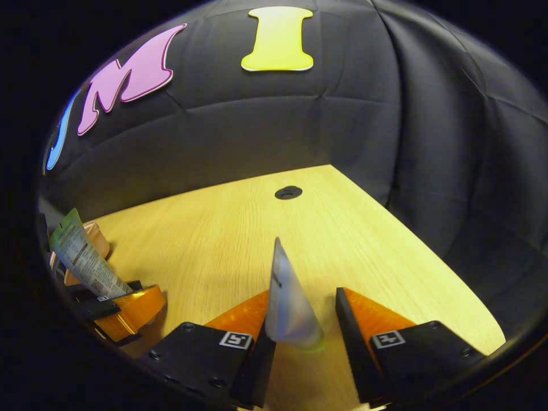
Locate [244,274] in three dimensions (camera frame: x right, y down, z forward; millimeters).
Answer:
(-36, 87, 192)

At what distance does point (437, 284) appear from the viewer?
10.8 centimetres

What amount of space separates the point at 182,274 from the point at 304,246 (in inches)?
6.53

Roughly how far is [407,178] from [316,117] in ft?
1.135

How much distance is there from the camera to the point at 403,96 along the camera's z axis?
13.44 inches

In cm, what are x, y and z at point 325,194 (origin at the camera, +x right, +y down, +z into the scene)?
(9.4, -2.2, 32.7)

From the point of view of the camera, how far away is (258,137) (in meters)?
0.405

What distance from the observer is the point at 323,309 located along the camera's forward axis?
13.2 cm

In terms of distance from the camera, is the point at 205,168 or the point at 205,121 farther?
the point at 205,168

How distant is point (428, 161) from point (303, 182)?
14.62 inches

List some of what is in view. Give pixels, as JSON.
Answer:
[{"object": "small white-grey squeeze tube", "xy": [289, 302]}]

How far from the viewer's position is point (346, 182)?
0.358 metres

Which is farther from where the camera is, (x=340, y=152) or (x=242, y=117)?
(x=340, y=152)

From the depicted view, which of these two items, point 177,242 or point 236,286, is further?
point 177,242

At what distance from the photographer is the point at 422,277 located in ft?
0.408

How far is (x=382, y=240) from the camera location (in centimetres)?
18.9

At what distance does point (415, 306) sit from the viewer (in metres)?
0.100

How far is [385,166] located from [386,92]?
0.269 metres
